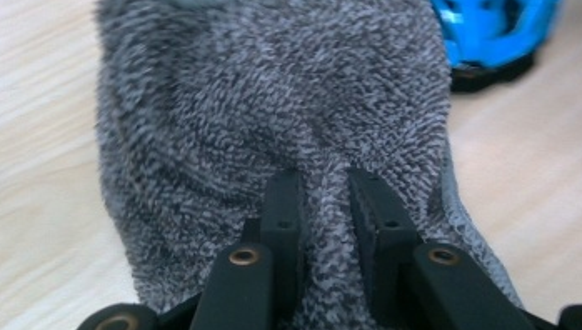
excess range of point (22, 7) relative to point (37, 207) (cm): 4
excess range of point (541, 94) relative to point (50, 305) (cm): 3
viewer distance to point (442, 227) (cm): 10
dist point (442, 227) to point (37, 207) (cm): 14
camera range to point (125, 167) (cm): 9
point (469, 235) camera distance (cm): 10
